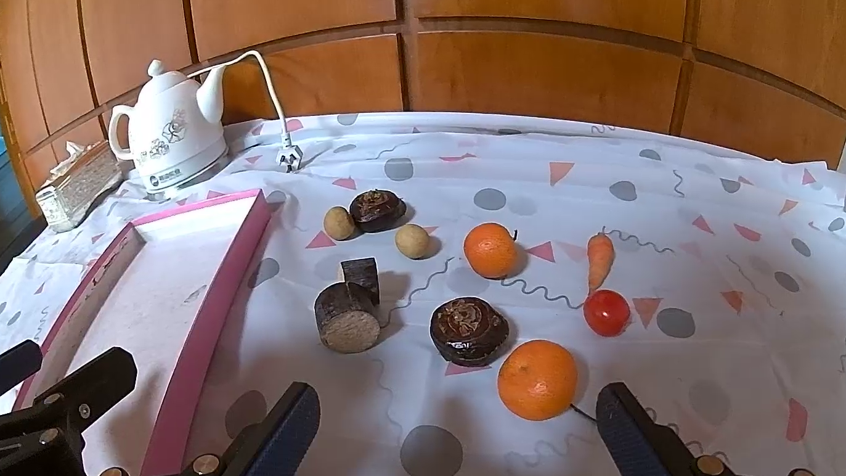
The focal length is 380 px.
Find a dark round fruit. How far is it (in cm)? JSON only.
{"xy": [378, 211], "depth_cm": 30.4}
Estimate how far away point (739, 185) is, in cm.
32.5
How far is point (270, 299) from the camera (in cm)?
23.8
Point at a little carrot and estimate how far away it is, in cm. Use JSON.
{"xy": [599, 257], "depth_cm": 27.2}
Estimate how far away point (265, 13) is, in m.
0.403
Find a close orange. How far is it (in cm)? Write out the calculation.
Location: (538, 380)
Edge pixels: (498, 372), (577, 388)
Size in pixels = sqrt((577 - 498)^2 + (388 - 372)^2) = 81 px
Real size: about 3.9 cm
Depth = focal length * real size / size in pixels = 380 * 3.9 / 81 = 18.3 cm
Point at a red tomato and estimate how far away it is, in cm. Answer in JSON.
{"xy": [606, 312], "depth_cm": 21.8}
